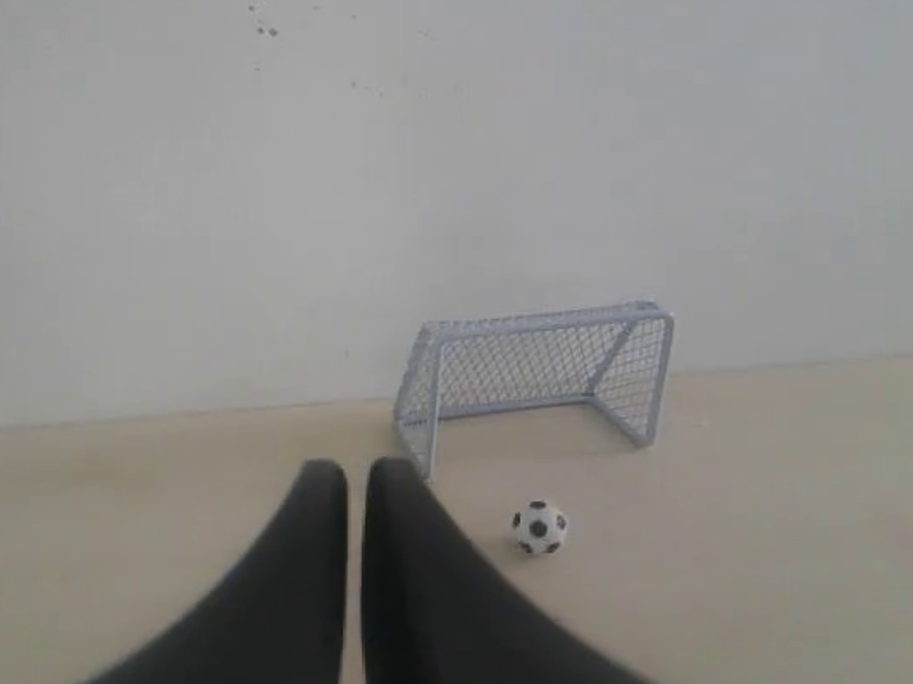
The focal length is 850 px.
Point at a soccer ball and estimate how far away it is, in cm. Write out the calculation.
Pixel: (540, 528)
Endpoints: (521, 547), (558, 510)
Apparent size = √((558 − 521)² + (547 − 510)²) = 52 px
Physical size ≈ 3.5 cm
Distance = focal length × physical size ÷ apparent size = 850 × 3.5 ÷ 52 = 57.2 cm
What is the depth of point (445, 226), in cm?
71.3
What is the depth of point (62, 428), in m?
0.714
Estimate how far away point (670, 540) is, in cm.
58.2
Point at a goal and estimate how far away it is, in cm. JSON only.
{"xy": [600, 357], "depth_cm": 75.4}
